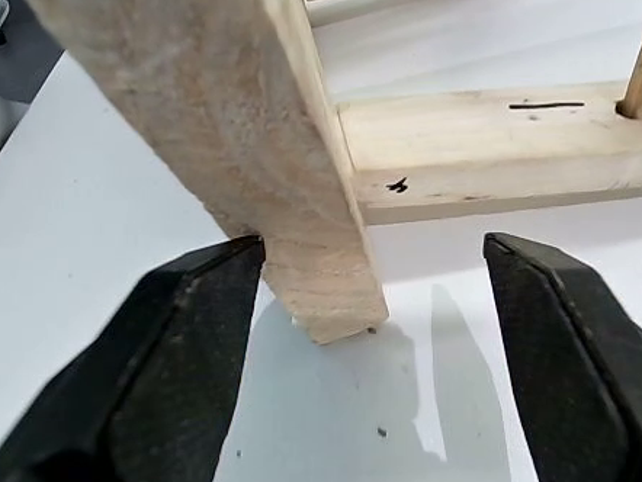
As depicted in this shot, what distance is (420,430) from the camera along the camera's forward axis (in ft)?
0.369

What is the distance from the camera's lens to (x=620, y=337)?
2.36 inches

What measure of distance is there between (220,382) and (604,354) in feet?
0.207

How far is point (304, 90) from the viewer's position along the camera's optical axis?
0.226 ft

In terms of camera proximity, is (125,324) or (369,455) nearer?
(125,324)

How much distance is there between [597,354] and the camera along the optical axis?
5.8cm

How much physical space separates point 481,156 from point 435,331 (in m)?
0.053

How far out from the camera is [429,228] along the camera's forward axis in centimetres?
14.9

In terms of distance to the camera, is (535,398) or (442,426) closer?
(535,398)

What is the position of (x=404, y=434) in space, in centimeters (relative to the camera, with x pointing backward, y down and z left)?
(-11.3, 4.9, -2.1)

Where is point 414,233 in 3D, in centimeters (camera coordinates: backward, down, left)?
(-14.9, -0.3, -3.3)

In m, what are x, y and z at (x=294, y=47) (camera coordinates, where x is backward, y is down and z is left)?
(-0.068, -0.030, 0.004)

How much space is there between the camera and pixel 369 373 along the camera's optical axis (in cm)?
12.5

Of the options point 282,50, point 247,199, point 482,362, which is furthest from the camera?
point 482,362

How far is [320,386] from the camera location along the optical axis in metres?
0.126

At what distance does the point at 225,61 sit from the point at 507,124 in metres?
0.096

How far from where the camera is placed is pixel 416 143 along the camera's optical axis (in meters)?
0.130

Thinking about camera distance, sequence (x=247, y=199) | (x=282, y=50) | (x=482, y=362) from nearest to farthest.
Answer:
(x=282, y=50) < (x=247, y=199) < (x=482, y=362)

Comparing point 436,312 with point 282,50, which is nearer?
point 282,50

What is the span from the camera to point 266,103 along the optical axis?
69 mm

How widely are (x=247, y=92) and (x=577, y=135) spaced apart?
0.336 feet

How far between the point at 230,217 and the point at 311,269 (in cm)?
2.4

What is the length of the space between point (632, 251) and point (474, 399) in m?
0.070
